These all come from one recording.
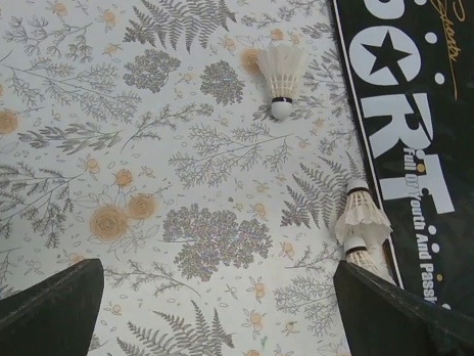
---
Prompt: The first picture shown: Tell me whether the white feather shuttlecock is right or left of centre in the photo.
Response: right

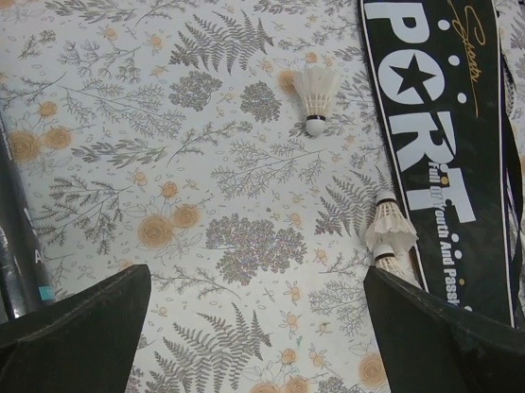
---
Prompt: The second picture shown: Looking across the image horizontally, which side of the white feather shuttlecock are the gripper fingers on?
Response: left

